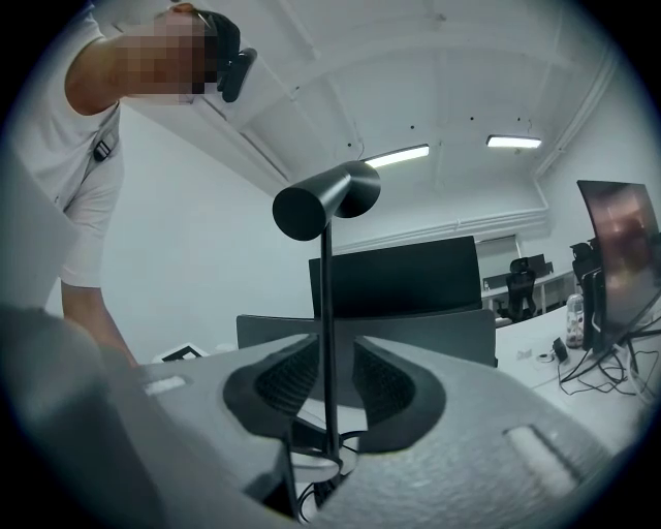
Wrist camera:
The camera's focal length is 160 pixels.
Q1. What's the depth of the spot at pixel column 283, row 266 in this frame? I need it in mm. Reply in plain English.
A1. The spot at pixel column 283, row 266 appears at a camera distance of 2204 mm.

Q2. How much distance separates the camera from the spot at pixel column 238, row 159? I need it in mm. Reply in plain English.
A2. The camera is separated from the spot at pixel column 238, row 159 by 1880 mm.

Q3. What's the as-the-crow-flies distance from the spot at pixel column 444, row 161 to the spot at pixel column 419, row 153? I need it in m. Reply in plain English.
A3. The vector from the spot at pixel column 444, row 161 to the spot at pixel column 419, row 153 has a length of 1.256 m.

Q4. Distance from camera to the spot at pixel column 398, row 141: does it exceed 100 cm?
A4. Yes.

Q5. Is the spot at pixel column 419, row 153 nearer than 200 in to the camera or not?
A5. Yes.

